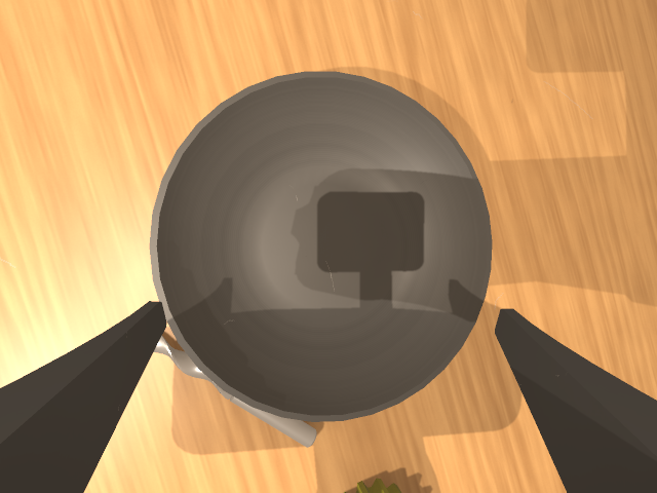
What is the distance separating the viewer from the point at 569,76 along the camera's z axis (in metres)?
0.249

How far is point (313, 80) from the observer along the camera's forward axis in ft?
0.568

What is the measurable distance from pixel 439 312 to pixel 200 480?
159mm

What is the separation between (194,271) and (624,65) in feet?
1.092

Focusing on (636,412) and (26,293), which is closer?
(636,412)

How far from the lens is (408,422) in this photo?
0.706 ft

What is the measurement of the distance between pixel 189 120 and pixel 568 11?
0.273 meters

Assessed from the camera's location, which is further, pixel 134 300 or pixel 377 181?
pixel 377 181

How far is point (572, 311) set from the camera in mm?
244

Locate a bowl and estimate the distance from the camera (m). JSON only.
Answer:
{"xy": [320, 245], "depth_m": 0.202}

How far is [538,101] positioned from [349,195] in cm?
15.5

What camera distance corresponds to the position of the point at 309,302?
0.656 feet

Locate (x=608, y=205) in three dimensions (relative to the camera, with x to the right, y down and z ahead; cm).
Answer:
(20.2, -2.9, 25.3)

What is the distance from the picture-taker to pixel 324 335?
0.654 ft

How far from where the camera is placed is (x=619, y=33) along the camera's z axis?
10.23 inches

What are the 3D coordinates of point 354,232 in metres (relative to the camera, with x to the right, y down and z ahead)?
(0.015, -0.008, 0.207)

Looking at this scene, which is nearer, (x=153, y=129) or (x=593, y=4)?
(x=153, y=129)

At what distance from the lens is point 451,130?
0.227m
